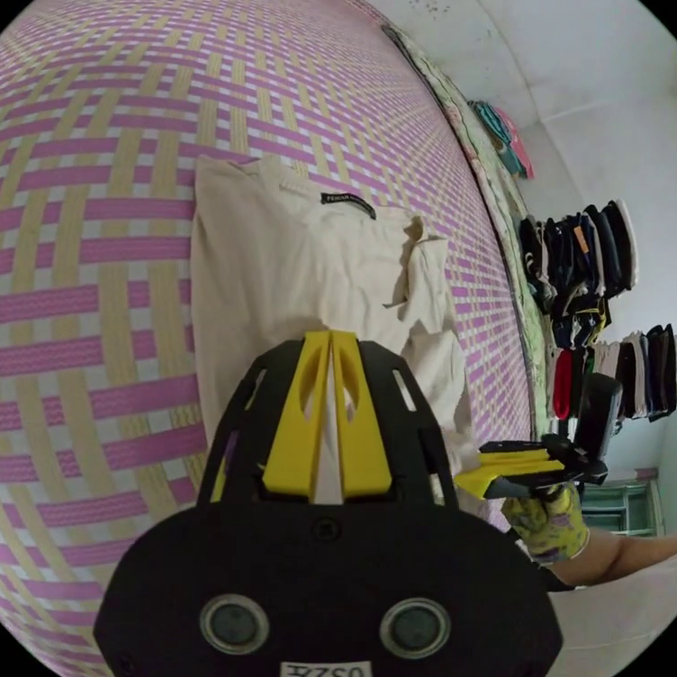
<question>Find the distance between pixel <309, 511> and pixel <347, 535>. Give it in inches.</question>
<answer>0.4 inches</answer>
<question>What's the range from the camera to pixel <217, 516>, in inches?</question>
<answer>1.8 inches</answer>
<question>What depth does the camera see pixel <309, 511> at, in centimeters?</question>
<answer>5.0 centimeters</answer>
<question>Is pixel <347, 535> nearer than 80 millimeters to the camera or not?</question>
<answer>yes</answer>
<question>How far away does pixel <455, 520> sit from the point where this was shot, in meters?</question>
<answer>0.047 meters</answer>
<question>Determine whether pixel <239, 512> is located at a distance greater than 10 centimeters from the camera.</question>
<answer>no</answer>
